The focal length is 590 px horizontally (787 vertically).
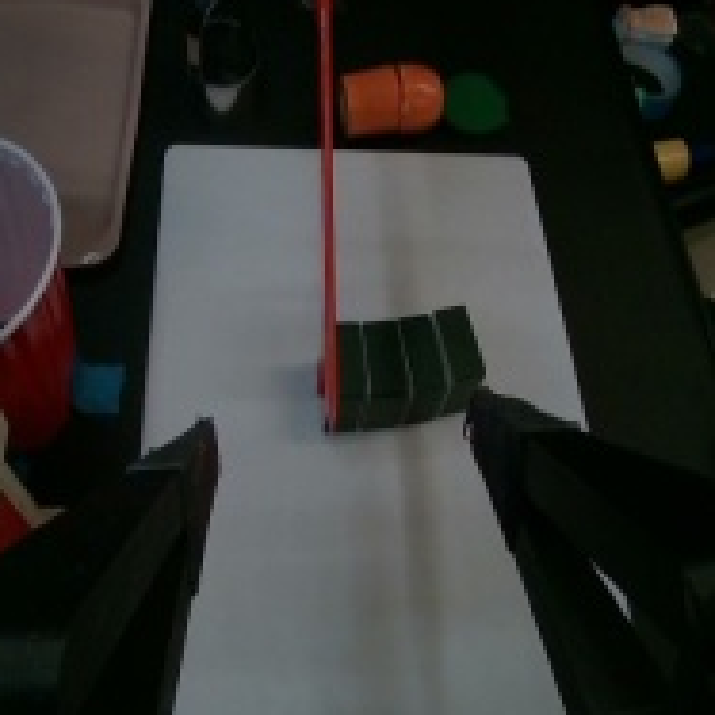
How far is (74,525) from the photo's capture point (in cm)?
9.3

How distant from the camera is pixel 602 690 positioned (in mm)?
106

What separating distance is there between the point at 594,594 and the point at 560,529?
0.017 m

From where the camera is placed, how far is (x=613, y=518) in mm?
90

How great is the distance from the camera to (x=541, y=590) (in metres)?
0.118

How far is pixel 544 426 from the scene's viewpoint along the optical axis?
122 millimetres

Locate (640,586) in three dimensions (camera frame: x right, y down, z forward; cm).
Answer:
(4.0, 2.4, 8.5)

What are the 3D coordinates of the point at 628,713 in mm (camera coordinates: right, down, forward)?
(47, 46, 104)

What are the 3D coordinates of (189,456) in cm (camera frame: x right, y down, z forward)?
(-3.4, 1.5, 12.0)

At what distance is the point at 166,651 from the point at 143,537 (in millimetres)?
24

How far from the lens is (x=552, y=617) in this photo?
0.114 metres

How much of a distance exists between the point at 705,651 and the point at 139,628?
0.092m

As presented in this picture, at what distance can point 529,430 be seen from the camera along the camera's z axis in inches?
4.72

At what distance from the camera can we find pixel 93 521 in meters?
0.094

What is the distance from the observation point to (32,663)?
0.225 feet
